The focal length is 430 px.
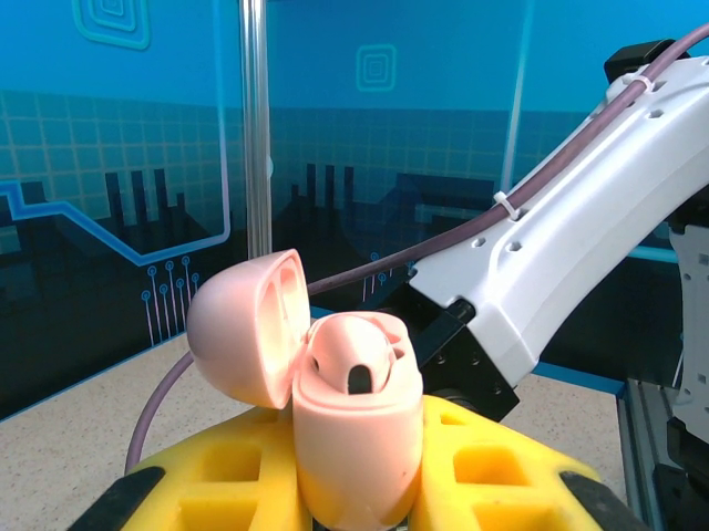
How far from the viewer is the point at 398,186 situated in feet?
2.591

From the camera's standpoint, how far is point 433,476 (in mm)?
60

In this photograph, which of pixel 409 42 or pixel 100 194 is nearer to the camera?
pixel 100 194

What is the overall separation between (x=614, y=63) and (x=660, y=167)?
89mm

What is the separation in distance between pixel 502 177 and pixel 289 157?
42.3 cm

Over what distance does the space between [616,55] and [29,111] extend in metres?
0.644

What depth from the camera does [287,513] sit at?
0.054 meters

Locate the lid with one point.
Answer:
[246, 329]

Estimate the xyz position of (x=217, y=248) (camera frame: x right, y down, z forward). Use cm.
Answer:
(-27.7, -3.3, 87.3)

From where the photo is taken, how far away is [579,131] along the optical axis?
0.220 meters

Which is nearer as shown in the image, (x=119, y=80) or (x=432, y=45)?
(x=119, y=80)

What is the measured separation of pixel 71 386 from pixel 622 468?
29.48 inches

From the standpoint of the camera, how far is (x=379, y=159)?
31.27 inches

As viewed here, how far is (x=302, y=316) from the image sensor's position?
0.088 m

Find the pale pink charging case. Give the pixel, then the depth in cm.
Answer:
(357, 434), 5.8 cm

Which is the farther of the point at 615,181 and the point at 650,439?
the point at 650,439

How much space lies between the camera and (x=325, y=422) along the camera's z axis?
0.190ft

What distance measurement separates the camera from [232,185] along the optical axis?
2.880 feet

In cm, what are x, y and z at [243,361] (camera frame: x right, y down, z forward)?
(-1.6, 1.4, 6.0)
